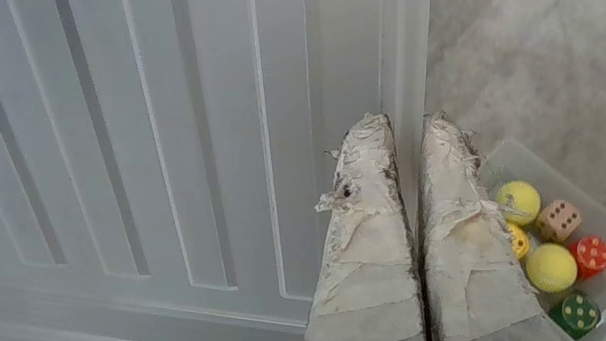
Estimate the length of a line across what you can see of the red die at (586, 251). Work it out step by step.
Real span ≈ 4.6 cm
Edges: (580, 240), (598, 272)
Apparent span = √((598 - 580)² + (272 - 240)²) = 37 px
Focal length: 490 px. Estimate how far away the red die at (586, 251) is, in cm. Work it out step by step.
Distance from the camera = focal length · real span / apparent span = 490 · 4.6 / 37 = 60.9 cm
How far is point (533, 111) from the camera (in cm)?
80.2
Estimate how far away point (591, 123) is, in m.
0.786
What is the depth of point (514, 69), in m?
0.839
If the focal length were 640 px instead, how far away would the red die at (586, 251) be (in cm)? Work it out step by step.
Distance from the camera = focal length · real span / apparent span = 640 · 4.6 / 37 = 79.6 cm
